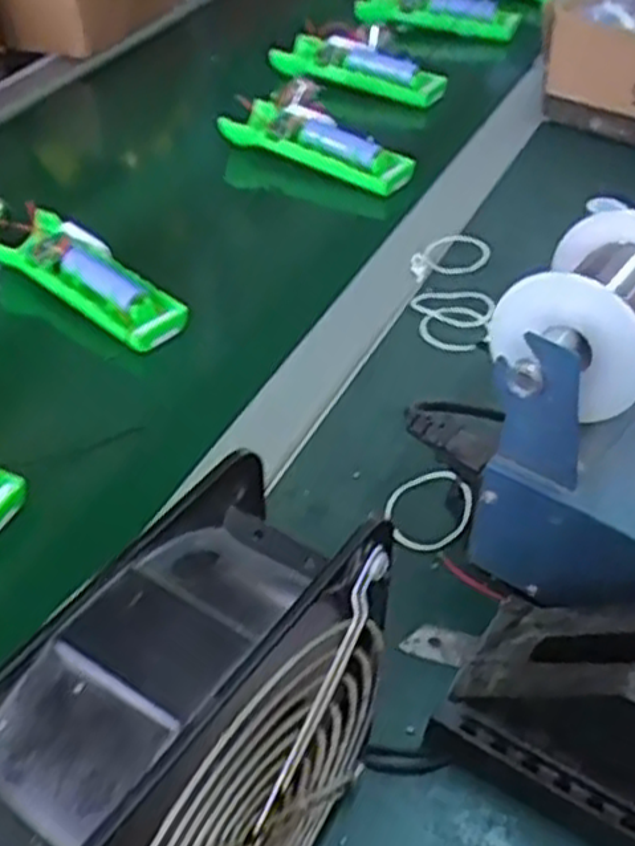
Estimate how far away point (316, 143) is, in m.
0.745
